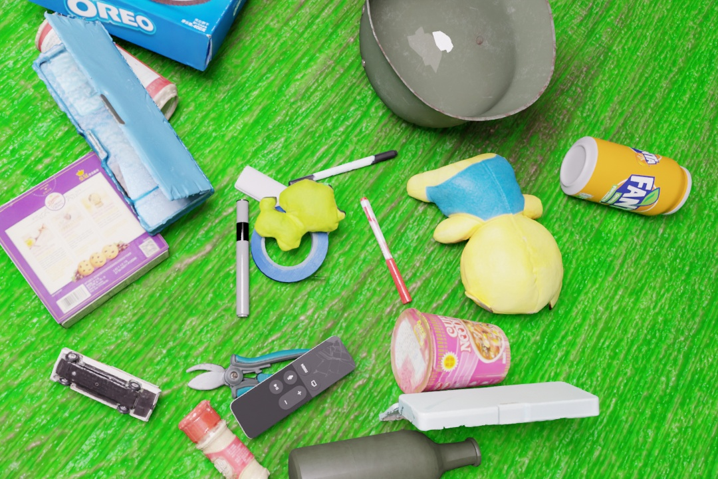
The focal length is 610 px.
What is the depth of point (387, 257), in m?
0.75
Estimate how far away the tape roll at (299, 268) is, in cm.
72.6
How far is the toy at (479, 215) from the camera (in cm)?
74.6
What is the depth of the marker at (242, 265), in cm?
72.0
